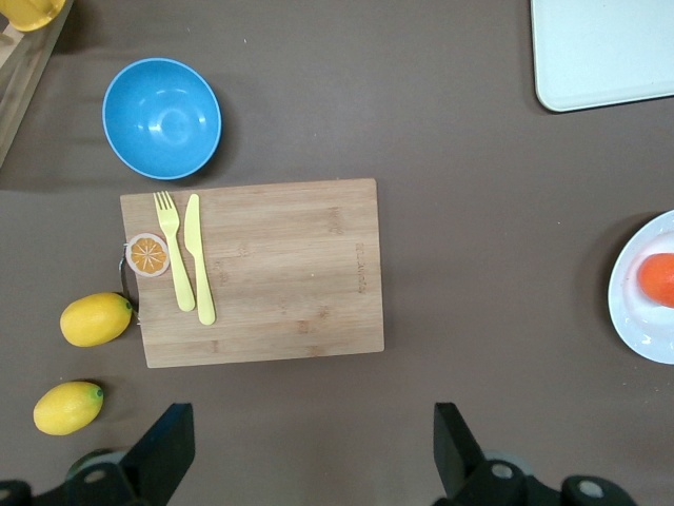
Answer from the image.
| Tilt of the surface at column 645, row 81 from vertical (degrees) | 89 |
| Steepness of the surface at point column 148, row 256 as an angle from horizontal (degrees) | 0 |
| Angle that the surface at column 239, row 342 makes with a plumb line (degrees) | 90 |
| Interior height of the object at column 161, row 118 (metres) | 0.04 |
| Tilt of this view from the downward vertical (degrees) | 9 |
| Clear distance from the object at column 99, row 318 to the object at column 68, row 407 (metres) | 0.06 |
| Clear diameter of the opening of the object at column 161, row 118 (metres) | 0.12 |
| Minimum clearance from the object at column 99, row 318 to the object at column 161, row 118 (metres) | 0.16 |
